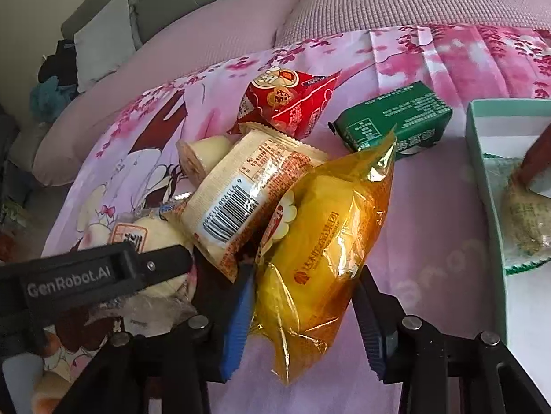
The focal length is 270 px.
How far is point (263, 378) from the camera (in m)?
0.121
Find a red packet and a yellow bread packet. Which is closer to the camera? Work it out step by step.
Red packet: pixel (288, 100), depth ~ 15.8 cm
Yellow bread packet: pixel (327, 233), depth ~ 10.3 cm
Depths: 10.3 < 15.8
Closer to the camera: yellow bread packet
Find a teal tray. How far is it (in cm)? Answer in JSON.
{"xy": [479, 153], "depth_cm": 11.6}
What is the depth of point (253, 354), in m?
0.129
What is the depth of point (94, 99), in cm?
65.9
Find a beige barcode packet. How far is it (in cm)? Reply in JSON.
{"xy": [244, 197], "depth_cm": 14.3}
